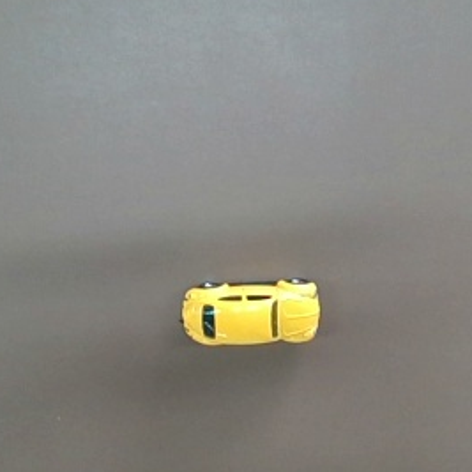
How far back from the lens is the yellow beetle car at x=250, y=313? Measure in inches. 20.1 inches
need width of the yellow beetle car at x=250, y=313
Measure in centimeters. 4.5 centimeters
